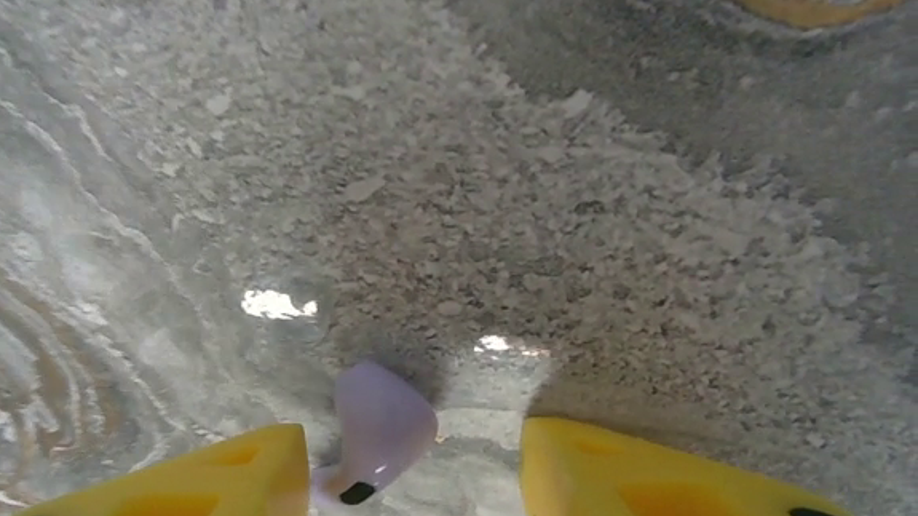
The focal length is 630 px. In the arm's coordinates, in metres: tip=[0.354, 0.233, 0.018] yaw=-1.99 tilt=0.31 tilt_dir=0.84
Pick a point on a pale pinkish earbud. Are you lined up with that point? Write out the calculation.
Pale pinkish earbud: at (387, 422)
Going straight down, the gripper lands at: (416, 447)
Offset right in the picture ≈ -0.004 m
Offset up in the picture ≈ 0.006 m
Picture right, in the arm's axes = (cos(yaw), sin(yaw)) = (cos(-1.99), sin(-1.99)) = (-0.407, -0.913)
Picture up, in the arm's axes = (-sin(yaw), cos(yaw)) = (0.913, -0.407)
Move = offset right · picture right + offset up · picture up = -0.004 · (-0.407, -0.913) + 0.006 · (0.913, -0.407) = (0.007, 0.001) m
Goal = tip + move = (0.354, 0.233) + (0.007, 0.001) = (0.361, 0.234) m
Length of the move = √(0.007² + 0.001²) = 0.007 m
Lined up (within 0.02 m)? 0.007 < 0.02, so yes
